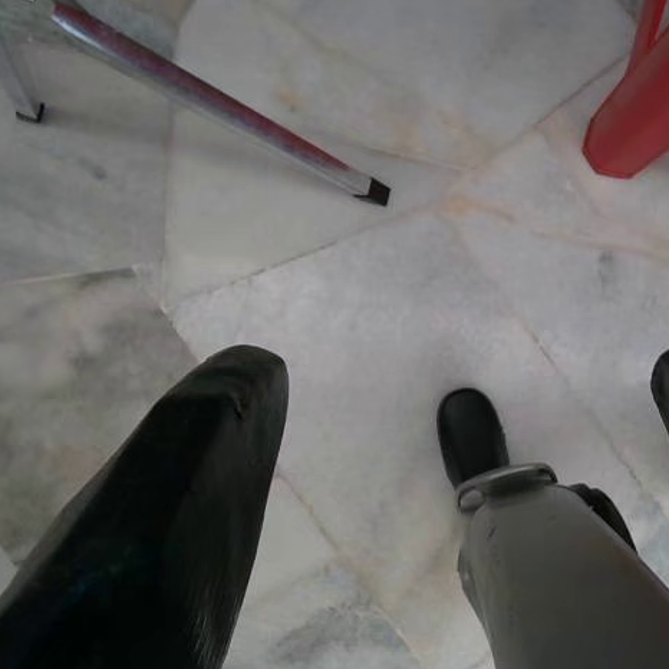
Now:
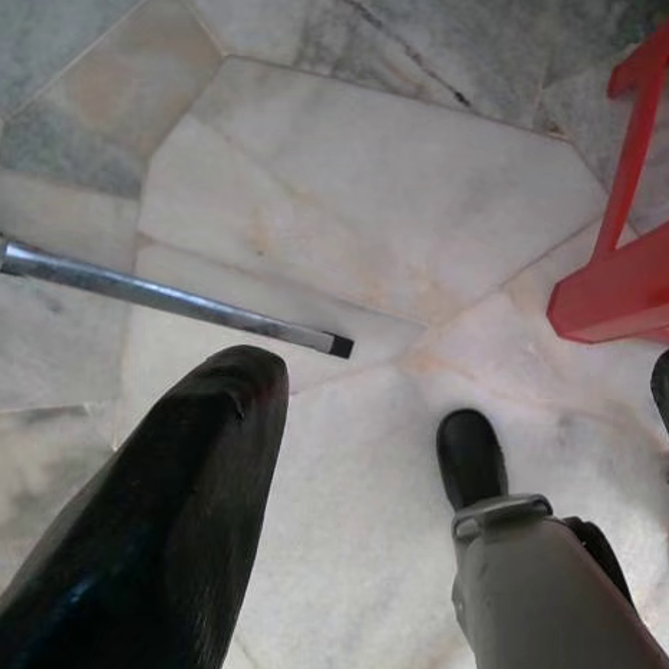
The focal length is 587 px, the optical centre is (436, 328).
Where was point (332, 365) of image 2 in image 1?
[370, 213]
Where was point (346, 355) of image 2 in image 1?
[384, 202]
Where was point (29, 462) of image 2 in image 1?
[84, 325]
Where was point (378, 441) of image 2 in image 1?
[419, 287]
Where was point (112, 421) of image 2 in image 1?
[159, 281]
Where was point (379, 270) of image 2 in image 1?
[411, 118]
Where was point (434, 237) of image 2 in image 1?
[464, 82]
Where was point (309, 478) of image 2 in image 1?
[353, 327]
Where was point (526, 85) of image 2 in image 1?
out of view
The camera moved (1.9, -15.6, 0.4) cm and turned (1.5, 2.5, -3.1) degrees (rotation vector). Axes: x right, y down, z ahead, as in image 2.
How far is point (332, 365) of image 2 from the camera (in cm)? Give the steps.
In image 1: (370, 213)
Lens distortion: small
Corrected for the turn = (370, 213) rotated by (-1.5, -2.5, 3.1) degrees = (350, 224)
Parallax in y = 224 − 365 = -141 px
Pixels from centre = 224 − 328 = -104 px
Depth = (focal length × move down − pixels from centre × move ahead) ÷ parallax = (587 × (-15.6) − (-104) × 0.4) ÷ (-141) = (-9157.2 − (-41.6)) ÷ (-141) = -9115.6 ÷ (-141) = 64.6 cm
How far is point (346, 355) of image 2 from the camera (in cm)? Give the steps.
In image 1: (384, 202)
Lens distortion: small
Corrected for the turn = (384, 202) rotated by (-1.5, -2.5, 3.1) degrees = (365, 214)
Parallax in y = 214 − 355 = -141 px
Pixels from centre = 214 − 328 = -114 px
Depth = (focal length × move down − pixels from centre × move ahead) ÷ parallax = (587 × (-15.6) − (-114) × 0.4) ÷ (-141) = (-9157.2 − (-45.6)) ÷ (-141) = -9111.6 ÷ (-141) = 64.6 cm
